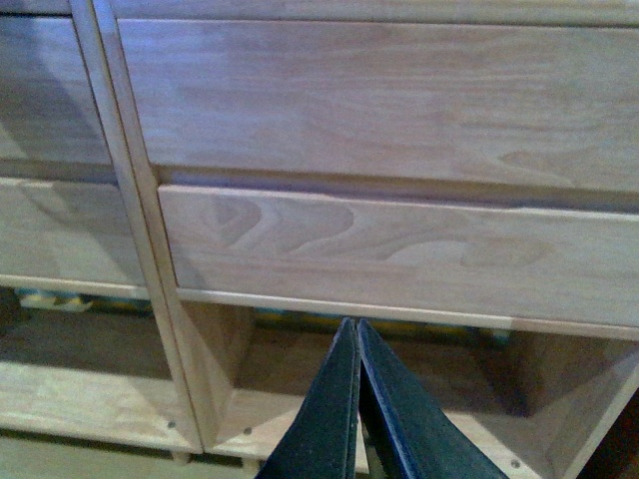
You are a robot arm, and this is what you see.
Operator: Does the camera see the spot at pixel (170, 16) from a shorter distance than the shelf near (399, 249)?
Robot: yep
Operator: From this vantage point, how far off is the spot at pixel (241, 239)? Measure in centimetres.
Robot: Maybe 45.5 centimetres.
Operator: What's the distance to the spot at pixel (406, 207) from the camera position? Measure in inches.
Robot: Maybe 15.9 inches.
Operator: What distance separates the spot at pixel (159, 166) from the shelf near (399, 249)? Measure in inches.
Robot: About 10.7 inches apart.
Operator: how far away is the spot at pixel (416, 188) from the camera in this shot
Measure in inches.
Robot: Close to 15.7 inches.
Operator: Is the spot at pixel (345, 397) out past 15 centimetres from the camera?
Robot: nope
